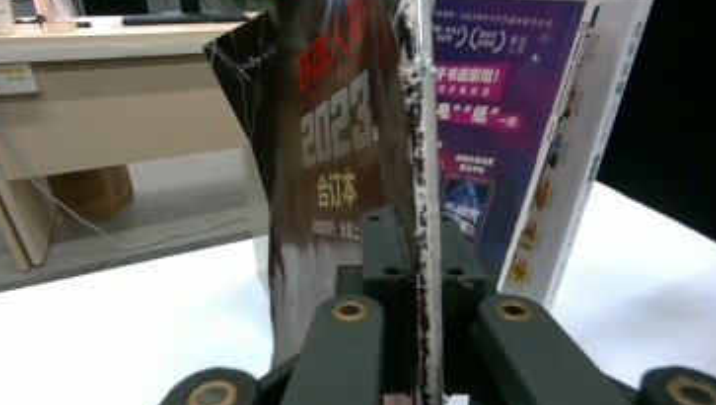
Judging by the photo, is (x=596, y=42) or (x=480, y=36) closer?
(x=596, y=42)

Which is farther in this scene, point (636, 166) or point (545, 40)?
point (636, 166)

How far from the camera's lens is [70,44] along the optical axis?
4.121 ft

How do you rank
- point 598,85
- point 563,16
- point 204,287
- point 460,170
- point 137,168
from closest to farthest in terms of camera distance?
1. point 563,16
2. point 598,85
3. point 460,170
4. point 204,287
5. point 137,168

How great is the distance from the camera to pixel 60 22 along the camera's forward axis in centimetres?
142.1

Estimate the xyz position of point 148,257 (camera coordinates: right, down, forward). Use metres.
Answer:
(-0.774, 0.206, 1.601)

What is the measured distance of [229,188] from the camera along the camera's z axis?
2.082m

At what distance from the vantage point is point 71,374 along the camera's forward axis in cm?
32.5

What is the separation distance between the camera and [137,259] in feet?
5.185

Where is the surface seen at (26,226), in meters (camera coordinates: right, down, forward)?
(-1.116, 0.080, 1.462)

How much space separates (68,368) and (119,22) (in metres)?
1.545

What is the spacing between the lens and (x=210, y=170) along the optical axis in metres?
2.251

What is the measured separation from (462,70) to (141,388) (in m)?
0.329

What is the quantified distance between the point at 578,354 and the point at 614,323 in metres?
0.387

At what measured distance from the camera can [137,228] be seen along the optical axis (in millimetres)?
1753

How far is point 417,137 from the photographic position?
0.222 ft

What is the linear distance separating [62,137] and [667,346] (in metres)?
1.608

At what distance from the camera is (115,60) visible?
1330 mm

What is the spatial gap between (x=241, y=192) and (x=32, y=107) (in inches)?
34.92

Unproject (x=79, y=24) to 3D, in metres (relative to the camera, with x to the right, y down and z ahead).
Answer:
(-0.918, -0.586, 1.444)

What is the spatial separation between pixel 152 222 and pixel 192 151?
1.427ft

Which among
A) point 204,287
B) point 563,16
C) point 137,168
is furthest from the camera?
point 137,168

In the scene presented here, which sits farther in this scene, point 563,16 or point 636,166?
point 636,166
